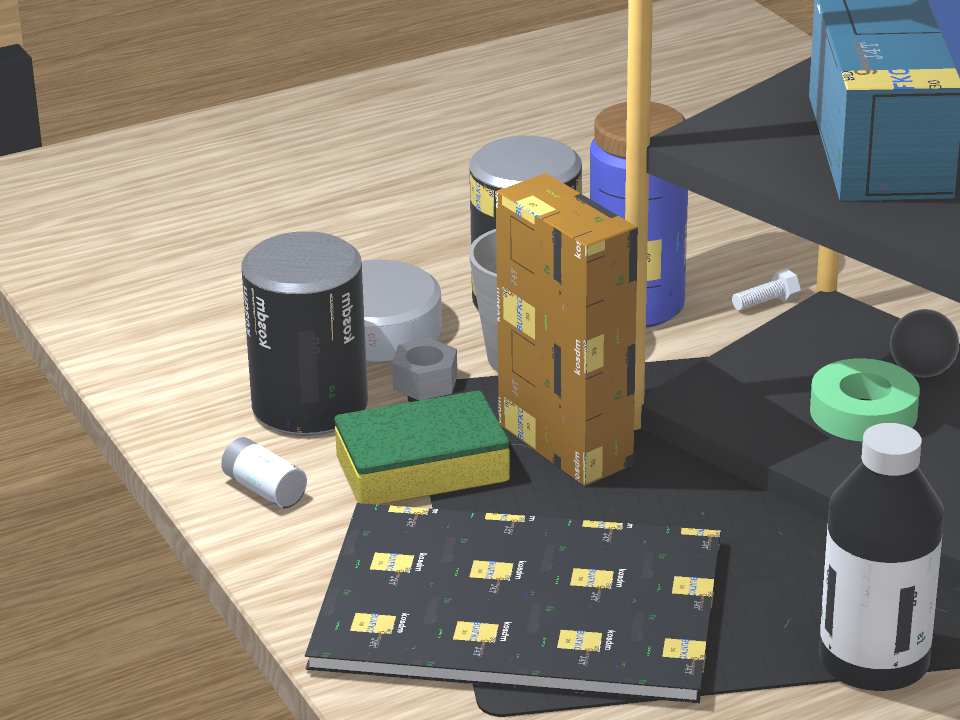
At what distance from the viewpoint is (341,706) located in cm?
136.9

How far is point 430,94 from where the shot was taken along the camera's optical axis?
6.604 ft

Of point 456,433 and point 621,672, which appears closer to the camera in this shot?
point 621,672

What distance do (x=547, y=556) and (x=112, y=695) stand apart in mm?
1065

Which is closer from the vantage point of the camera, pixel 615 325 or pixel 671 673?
pixel 671 673

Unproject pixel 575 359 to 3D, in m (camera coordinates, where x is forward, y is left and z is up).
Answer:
(1.501, -0.056, 0.000)

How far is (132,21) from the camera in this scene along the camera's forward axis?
377.3 cm

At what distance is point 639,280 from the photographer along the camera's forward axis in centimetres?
153.6

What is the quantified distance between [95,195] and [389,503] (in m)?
0.462

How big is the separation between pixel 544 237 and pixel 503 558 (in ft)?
0.618

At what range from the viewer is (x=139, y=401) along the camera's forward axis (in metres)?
1.633

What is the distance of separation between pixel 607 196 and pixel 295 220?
0.285 meters

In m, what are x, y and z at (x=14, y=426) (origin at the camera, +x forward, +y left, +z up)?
(2.837, 0.519, -0.074)

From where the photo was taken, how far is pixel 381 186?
6.171 feet

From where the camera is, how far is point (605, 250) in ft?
4.801

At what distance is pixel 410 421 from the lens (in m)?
1.549

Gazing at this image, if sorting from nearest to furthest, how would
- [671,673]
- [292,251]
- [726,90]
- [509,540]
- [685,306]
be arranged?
[671,673] < [509,540] < [292,251] < [685,306] < [726,90]
